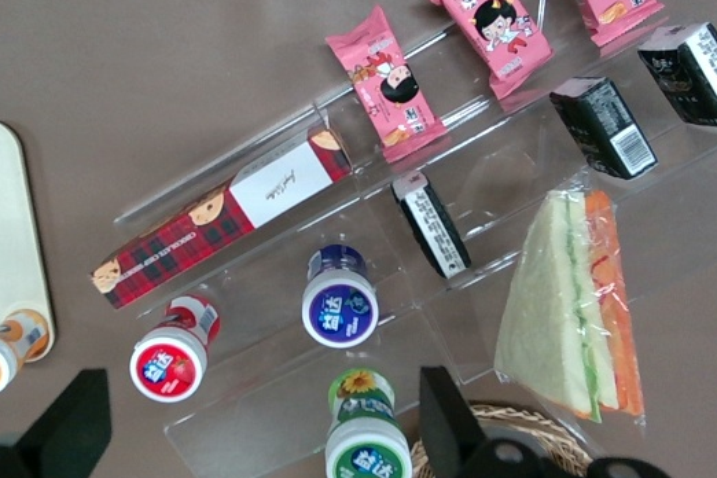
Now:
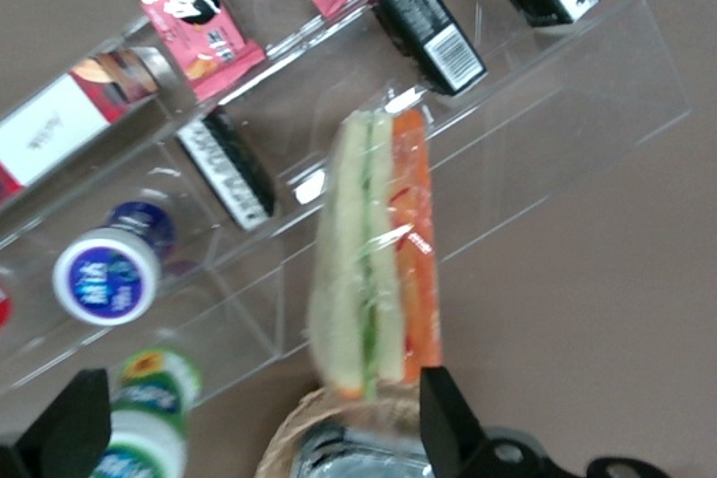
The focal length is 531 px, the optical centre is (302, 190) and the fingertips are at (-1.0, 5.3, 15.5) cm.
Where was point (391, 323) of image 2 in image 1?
[606, 362]
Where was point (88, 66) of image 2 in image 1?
[323, 136]
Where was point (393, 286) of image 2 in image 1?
[602, 334]
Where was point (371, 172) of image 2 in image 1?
[574, 241]
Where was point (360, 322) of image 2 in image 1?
[583, 360]
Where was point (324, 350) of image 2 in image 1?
[545, 380]
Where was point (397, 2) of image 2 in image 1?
[592, 105]
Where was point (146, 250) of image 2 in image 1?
[371, 289]
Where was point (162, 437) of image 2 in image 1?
[402, 440]
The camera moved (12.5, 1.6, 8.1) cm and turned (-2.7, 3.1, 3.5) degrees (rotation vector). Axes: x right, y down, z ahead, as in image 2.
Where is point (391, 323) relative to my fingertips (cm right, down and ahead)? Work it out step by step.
Same point in image 1: (606, 362)
Lens distortion: small
Without the rotation = (606, 362) rotated by (2.7, -3.1, -3.5) degrees = (574, 313)
Disparity in x = 574 - 391 = 183 px
Pixels from centre = 574 - 302 = 272 px
Depth = (focal length · move right - pixels from centre · move ahead) / disparity = (531 · 12.5 - 272 · 8.1) / 183 = (6637.5 - 2203.2) / 183 = 4434.3 / 183 = 24.2 cm
Right of the camera = (x - centre x) · depth / focal length = (391 - 302) · 24.2 / 531 = 4.1 cm
Down from the camera = (y - centre y) · depth / focal length = (323 - 190) · 24.2 / 531 = 6.1 cm
From the fingertips = (right, down, depth) - fingertips = (4.1, 6.1, 24.2) - (-1.0, 5.3, 15.5) = (5.1, 0.8, 8.7) cm
Between the fingers? no
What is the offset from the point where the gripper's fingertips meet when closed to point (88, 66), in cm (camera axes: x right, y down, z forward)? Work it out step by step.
Same point in image 1: (323, 136)
Lens distortion: small
Without the rotation = (323, 136) rotated by (2.7, -3.1, -3.5) degrees = (290, 110)
Disparity in x = 290 - 88 = 202 px
Pixels from centre = 290 - 302 = -12 px
Depth = (focal length · move right - pixels from centre · move ahead) / disparity = (531 · 12.5 - (-12) · 8.1) / 202 = (6637.5 - (-97.2)) / 202 = 6734.7 / 202 = 33.3 cm
Right of the camera ≈ -13.6 cm
Down from the camera ≈ -7.9 cm
From the fingertips = (right, down, depth) - fingertips = (-13.6, -7.9, 33.3) - (-1.0, 5.3, 15.5) = (-12.6, -13.2, 17.8) cm
Between the fingers? no
